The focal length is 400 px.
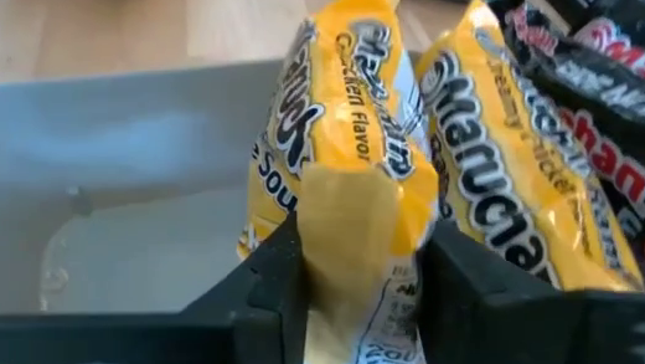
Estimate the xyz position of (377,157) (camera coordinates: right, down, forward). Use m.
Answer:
(0.010, -0.004, 0.072)

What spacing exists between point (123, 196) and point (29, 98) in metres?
0.066

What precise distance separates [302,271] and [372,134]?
0.029 meters

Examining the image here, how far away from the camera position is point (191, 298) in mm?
178

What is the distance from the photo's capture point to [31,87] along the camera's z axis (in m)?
0.130

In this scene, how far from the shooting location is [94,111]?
5.63 inches

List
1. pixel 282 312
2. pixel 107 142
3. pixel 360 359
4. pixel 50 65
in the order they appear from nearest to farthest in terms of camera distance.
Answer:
pixel 282 312 → pixel 360 359 → pixel 107 142 → pixel 50 65

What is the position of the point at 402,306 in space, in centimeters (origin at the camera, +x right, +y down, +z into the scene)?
(1.5, 2.4, 8.0)

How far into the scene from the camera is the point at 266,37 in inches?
11.38

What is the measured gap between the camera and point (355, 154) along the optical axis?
0.071 metres

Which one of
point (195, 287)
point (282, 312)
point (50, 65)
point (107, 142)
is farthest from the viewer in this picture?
point (50, 65)

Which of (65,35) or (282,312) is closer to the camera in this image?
(282,312)

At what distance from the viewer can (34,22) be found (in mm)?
258

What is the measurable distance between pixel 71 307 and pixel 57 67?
157 mm

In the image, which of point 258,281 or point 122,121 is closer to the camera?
point 258,281

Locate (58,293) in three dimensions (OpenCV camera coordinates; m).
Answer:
(-0.113, 0.048, 0.169)

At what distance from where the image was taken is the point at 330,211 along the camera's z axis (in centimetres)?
7.3

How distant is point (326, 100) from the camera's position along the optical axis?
0.080 m

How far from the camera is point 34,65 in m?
0.238

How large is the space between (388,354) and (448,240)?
0.027 metres

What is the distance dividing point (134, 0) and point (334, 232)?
0.294 metres
